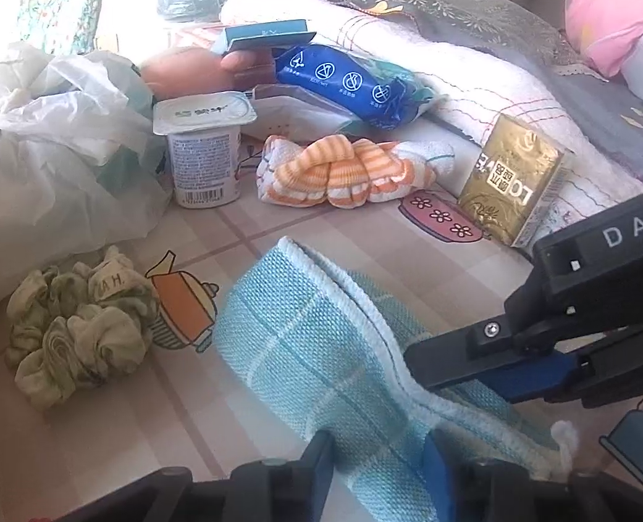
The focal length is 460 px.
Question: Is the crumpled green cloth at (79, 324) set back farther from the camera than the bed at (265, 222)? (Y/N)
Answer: N

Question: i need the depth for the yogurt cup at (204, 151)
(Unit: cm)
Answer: 27.6 cm

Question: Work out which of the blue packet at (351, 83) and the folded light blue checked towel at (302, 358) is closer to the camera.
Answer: the folded light blue checked towel

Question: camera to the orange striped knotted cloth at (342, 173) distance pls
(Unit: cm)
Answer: 28.2 cm

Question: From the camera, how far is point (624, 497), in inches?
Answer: 2.6 in

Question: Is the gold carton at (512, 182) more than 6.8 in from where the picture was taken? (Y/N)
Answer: Y

